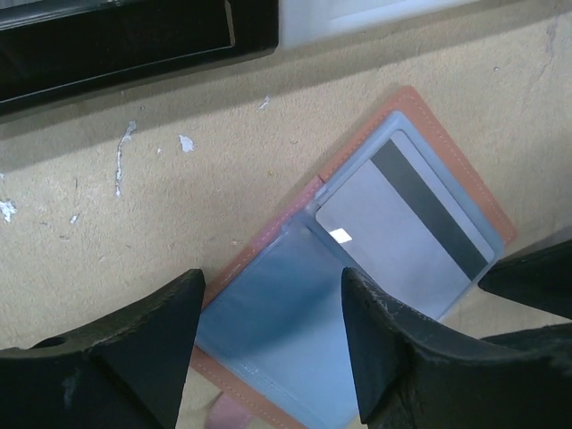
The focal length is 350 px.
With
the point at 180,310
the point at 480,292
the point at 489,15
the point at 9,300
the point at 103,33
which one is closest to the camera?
the point at 103,33

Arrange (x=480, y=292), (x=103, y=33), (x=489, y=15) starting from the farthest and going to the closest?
(x=480, y=292)
(x=489, y=15)
(x=103, y=33)

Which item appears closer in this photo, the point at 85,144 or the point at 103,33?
the point at 103,33

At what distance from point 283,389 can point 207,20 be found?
0.160m

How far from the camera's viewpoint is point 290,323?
0.540 feet

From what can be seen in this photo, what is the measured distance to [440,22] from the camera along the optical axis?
15.8cm

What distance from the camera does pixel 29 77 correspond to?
9.5cm

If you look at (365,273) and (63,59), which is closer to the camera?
(63,59)

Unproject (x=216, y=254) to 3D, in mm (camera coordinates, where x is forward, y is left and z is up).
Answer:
(152, 32, -16)

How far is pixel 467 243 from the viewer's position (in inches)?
6.88

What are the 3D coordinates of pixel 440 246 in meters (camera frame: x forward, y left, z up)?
(0.171, -0.074, -0.014)

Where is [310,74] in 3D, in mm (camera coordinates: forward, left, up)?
(148, -9, 61)

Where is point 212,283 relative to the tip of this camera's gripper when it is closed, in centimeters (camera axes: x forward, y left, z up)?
(0.6, 2.6, -0.4)

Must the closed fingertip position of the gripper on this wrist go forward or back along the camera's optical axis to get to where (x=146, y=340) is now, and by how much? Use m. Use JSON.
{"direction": "back", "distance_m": 0.062}

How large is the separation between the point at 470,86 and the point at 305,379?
0.165 m

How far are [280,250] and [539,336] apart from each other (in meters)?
0.104

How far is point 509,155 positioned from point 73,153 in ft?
0.668

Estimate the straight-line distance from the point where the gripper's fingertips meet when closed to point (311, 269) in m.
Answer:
0.023

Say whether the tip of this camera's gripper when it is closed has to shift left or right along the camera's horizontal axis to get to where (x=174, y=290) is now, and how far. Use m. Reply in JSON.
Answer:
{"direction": "left", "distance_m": 0.029}

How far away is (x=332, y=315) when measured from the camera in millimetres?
168

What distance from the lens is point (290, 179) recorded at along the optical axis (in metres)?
0.154

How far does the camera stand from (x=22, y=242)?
0.437 ft

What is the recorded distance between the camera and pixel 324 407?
0.177 metres

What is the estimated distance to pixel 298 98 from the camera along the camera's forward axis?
0.488 ft

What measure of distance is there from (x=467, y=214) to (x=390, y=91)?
73 mm

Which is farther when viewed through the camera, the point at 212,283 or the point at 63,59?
the point at 212,283

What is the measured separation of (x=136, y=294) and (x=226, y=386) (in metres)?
0.062
